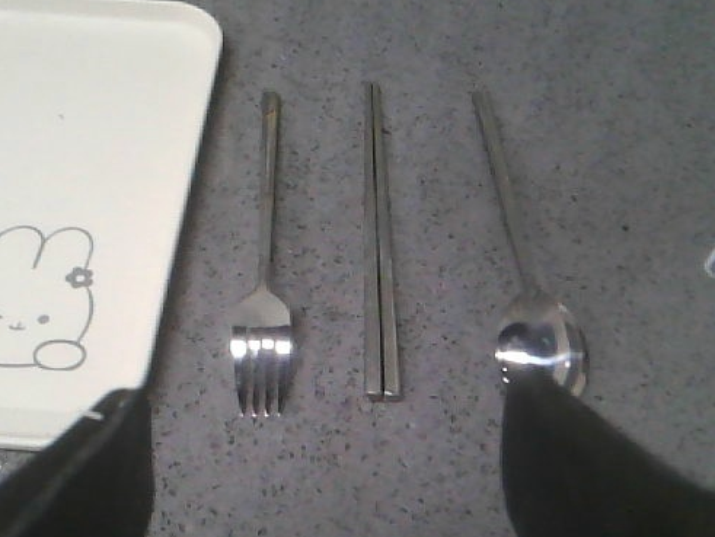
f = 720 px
Input: What is the direct line distance between the surface at [370, 165] and the surface at [344, 122], in mm? No need to be exact.
Output: 36
Input: Which is further into the scene, the surface at [361, 19] or the surface at [370, 165]?
Output: surface at [361, 19]
Input: What depth does the camera see the surface at [252, 251] at, in mm? No need to be exact.
Output: 324
Input: I need the actual distance from the surface at [326, 486] to the surface at [252, 251], not the on-screen one. Give it in mm. No need to be exact.
Output: 111
Input: How far from the surface at [53, 170] is the surface at [361, 19], in mm? No need to be exact.
Output: 201
Input: Does the camera see the surface at [326, 486] from a shorter distance than the surface at [53, 170]?
Output: Yep.
